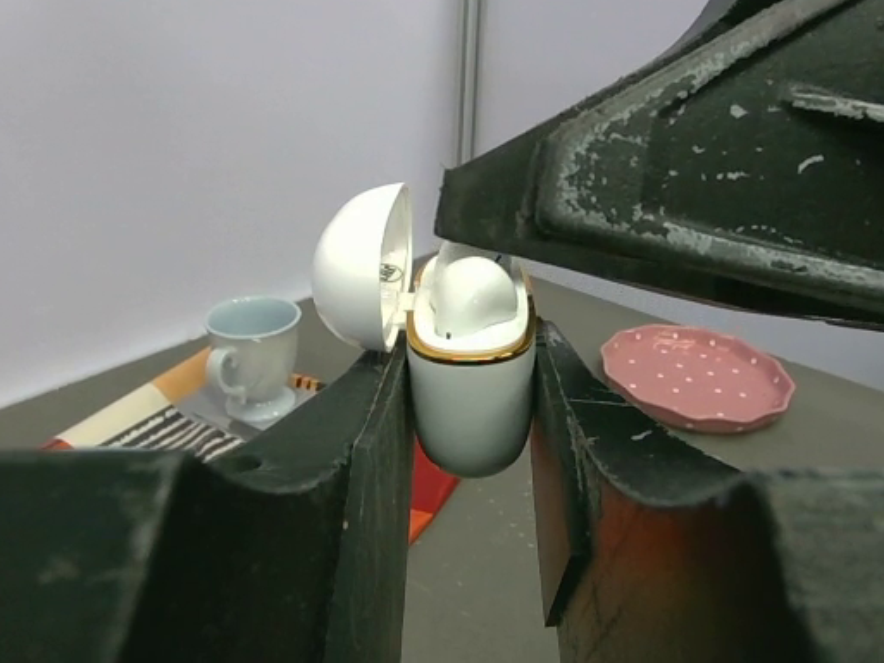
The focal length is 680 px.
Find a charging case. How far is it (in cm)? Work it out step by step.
Position in the image: (466, 314)
Opposite edges: (349, 201), (528, 431)
Apparent span = √((528 - 349)² + (431 - 201)²) = 291 px
Real span ≈ 5.1 cm
Depth = focal length · real span / apparent span = 680 · 5.1 / 291 = 11.9 cm
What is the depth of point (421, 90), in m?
1.00
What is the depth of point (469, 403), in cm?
10.9
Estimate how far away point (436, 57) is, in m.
1.01
